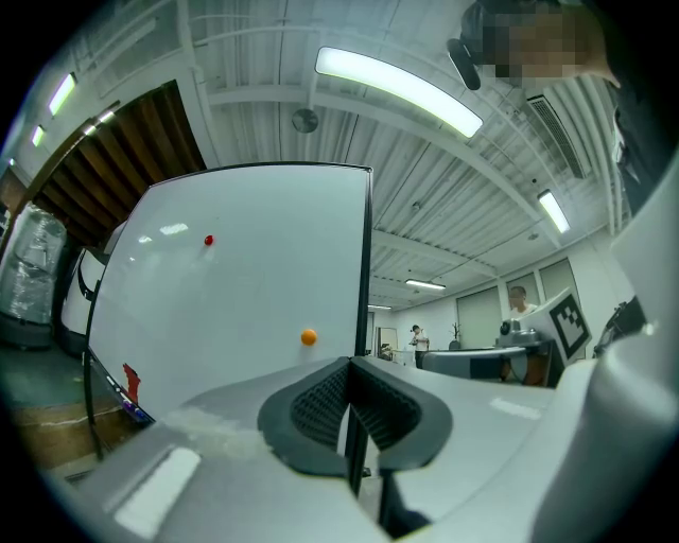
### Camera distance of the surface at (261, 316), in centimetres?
I'd estimate 34.4 cm.

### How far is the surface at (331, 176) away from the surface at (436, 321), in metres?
Looks like 4.457 m.

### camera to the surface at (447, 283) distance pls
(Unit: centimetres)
The depth is 358.5 cm.

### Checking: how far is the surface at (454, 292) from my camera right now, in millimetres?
3639 mm, roughly.

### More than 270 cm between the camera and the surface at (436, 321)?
yes

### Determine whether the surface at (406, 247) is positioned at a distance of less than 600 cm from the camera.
yes

